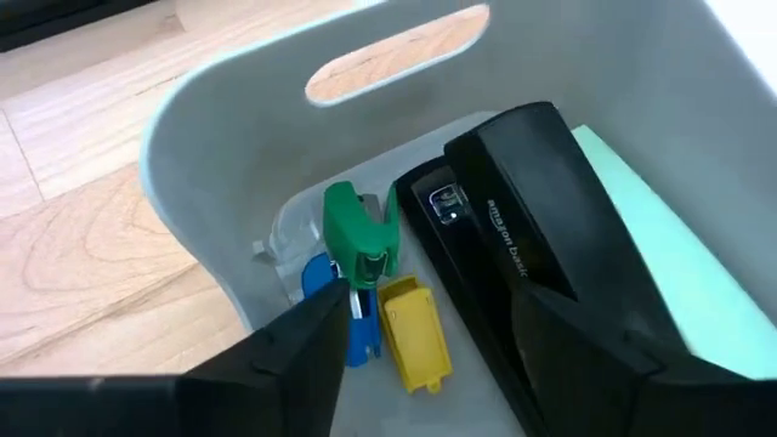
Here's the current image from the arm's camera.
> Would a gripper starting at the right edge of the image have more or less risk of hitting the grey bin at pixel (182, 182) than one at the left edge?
less
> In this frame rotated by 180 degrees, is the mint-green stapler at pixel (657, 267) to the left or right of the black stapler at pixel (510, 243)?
left
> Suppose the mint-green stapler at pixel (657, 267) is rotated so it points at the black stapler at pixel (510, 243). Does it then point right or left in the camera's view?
left
